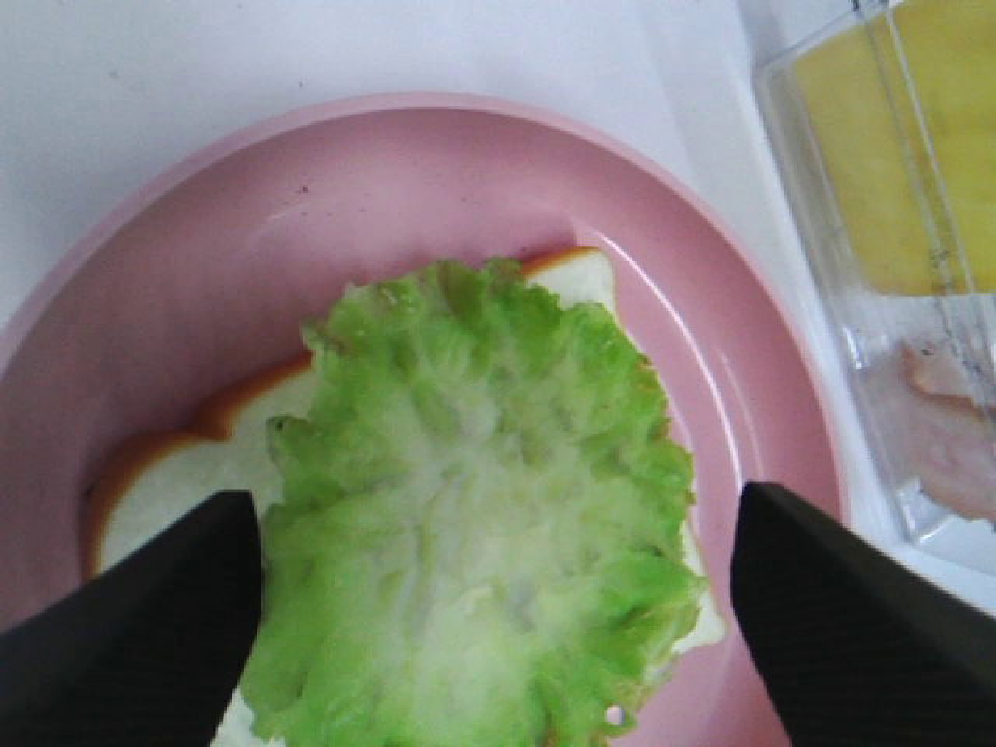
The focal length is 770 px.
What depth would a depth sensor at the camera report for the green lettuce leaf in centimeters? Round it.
16

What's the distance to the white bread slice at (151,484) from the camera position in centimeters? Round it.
14

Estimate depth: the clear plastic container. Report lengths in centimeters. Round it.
22

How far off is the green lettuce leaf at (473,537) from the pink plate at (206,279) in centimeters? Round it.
8

